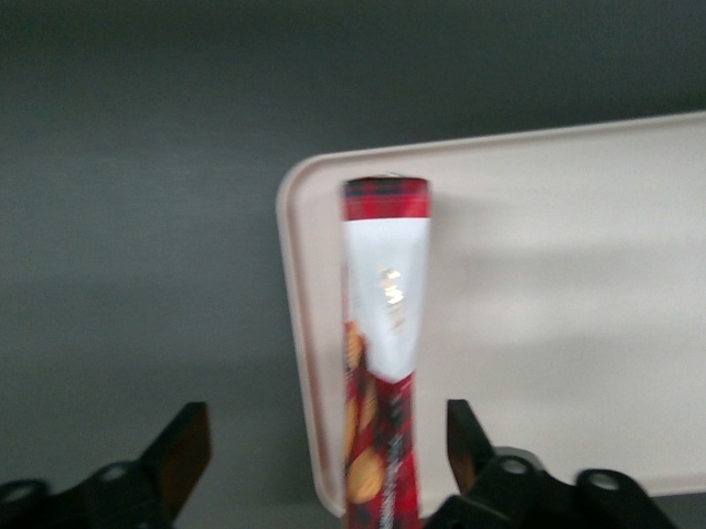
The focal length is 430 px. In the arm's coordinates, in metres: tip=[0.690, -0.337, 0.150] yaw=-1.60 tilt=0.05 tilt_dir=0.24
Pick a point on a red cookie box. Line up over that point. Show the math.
Red cookie box: pixel (381, 364)
Spot straight below the gripper: (340, 320)
Gap right in the image ≈ 0.024 m
Gap up in the image ≈ 0.006 m (measured in the arm's xy plane; from this camera angle, the point appears below the landing spot)
Image right, in the arm's axes = (cos(yaw), sin(yaw)) = (cos(-1.60), sin(-1.60)) = (-0.029, -1.000)
Image up, in the arm's axes = (-sin(yaw), cos(yaw)) = (1.000, -0.029)
Move = gap right × image right + gap up × image up = 0.024 × (-0.029, -1.000) + 0.006 × (1.000, -0.029) = (0.005, -0.024) m
Target = tip + move = (0.690, -0.337) + (0.005, -0.024) = (0.695, -0.361) m
Length of the move = √(0.005² + (-0.024)²) = 0.025 m
Already lined up (within 0.02 m)? 0.025 ≥ 0.02, so no
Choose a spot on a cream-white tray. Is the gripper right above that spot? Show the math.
Cream-white tray: pixel (552, 309)
Spot straight below the gripper: (340, 320)
Gap right in the image ≈ 0.153 m
Gap up in the image ≈ 0.006 m
Image right, in the arm's axes = (cos(yaw), sin(yaw)) = (cos(-1.60), sin(-1.60)) = (-0.029, -1.000)
Image up, in the arm's axes = (-sin(yaw), cos(yaw)) = (1.000, -0.029)
Move = gap right × image right + gap up × image up = 0.153 × (-0.029, -1.000) + 0.006 × (1.000, -0.029) = (0.002, -0.153) m
Target = tip + move = (0.690, -0.337) + (0.002, -0.153) = (0.692, -0.490) m
Length of the move = √(0.002² + (-0.153)²) = 0.153 m
Lined up (within 0.02 m)? 0.153 ≥ 0.02, so no
